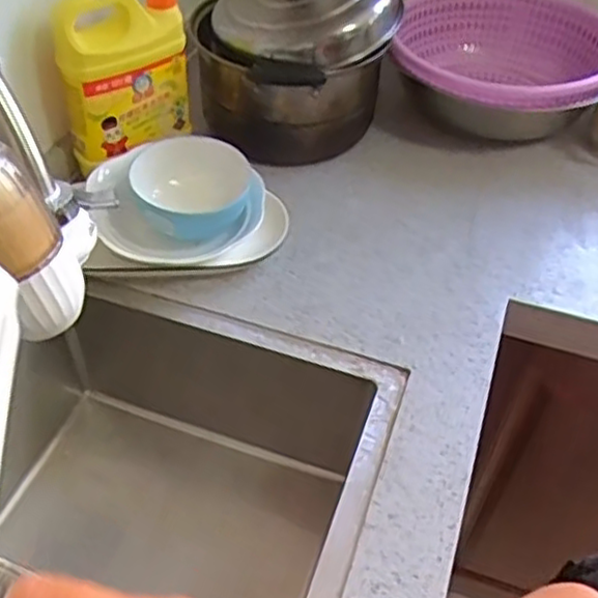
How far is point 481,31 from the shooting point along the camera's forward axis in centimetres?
108.7

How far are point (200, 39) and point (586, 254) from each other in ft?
1.66

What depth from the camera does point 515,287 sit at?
0.80m

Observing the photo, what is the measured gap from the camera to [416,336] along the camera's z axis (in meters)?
0.74

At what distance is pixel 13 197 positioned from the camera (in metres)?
0.36

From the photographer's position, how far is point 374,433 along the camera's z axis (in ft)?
2.17

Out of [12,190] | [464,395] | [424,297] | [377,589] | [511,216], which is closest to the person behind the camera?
[12,190]

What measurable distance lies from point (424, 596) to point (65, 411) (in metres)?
0.49

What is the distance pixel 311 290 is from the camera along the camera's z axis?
77.8 cm

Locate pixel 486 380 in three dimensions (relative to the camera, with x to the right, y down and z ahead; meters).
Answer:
(0.177, 0.077, 0.701)

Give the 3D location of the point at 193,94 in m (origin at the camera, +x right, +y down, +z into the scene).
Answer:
(-0.131, -0.253, 0.905)

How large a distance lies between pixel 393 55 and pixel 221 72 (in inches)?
8.43

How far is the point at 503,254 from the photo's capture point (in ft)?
2.72

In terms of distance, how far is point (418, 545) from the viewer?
1.926ft

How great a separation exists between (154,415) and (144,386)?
4.7cm

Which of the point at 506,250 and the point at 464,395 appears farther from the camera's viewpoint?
the point at 506,250

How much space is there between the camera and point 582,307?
79.1 centimetres

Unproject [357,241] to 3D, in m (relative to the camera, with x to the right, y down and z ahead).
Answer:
(0.065, -0.064, 0.825)

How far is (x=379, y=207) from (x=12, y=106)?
1.727 feet

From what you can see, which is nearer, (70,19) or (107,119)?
(70,19)

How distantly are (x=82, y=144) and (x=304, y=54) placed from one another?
0.27 metres

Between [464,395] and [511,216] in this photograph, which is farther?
[511,216]

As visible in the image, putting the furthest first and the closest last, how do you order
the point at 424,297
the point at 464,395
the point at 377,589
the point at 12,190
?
1. the point at 424,297
2. the point at 464,395
3. the point at 377,589
4. the point at 12,190
